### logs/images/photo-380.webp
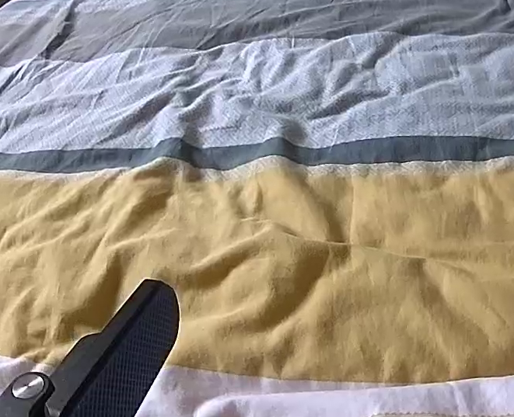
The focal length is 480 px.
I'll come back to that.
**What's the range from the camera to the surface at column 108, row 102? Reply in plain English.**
It's roughly 18 inches from the lens.

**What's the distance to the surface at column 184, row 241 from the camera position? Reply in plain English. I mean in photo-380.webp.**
It's 12 inches away.

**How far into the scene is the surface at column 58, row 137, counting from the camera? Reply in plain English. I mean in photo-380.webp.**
Roughly 17 inches from the viewpoint.

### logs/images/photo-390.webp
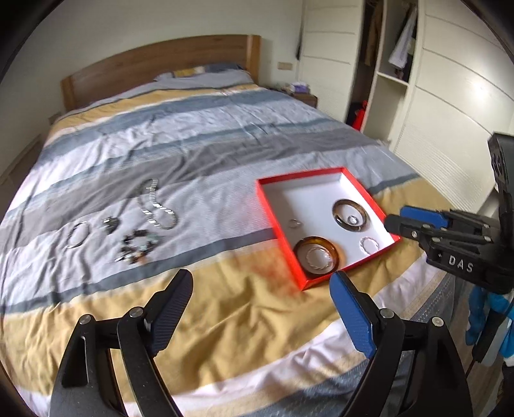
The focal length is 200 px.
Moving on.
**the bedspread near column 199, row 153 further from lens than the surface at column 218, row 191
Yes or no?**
Yes

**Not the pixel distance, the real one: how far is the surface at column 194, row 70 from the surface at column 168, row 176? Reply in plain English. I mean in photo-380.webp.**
The distance is about 6 inches.

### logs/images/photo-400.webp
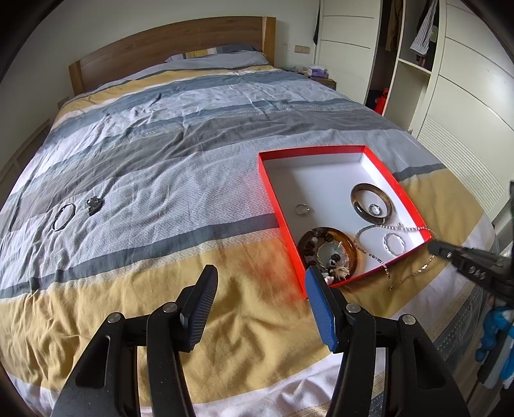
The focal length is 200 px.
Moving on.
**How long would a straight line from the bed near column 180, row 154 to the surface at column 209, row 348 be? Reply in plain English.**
Around 13 inches, point to point.

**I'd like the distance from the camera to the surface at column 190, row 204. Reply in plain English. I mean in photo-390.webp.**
14 inches.

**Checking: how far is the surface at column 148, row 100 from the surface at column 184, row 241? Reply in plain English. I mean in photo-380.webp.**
About 7 inches apart.

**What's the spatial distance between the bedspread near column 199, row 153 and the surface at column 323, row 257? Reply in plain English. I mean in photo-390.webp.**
Just about 16 inches.

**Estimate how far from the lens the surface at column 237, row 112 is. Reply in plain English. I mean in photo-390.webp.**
The surface at column 237, row 112 sits about 30 inches away.

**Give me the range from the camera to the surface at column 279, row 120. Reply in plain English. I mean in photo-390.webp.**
Close to 28 inches.

